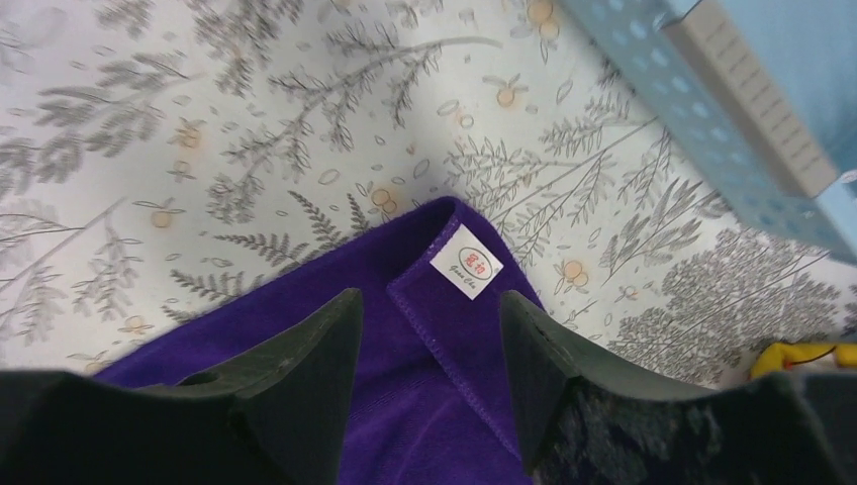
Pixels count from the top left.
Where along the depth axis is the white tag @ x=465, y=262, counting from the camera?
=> About 22.1 cm from the camera.
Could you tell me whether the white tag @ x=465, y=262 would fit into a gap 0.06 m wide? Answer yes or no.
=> yes
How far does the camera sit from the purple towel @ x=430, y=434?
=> Roughly 24.5 cm.
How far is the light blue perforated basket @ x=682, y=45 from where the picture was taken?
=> Somewhere near 14.0 cm.
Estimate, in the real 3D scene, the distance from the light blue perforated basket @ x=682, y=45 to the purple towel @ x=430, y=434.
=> Straight line: 21.6 cm.
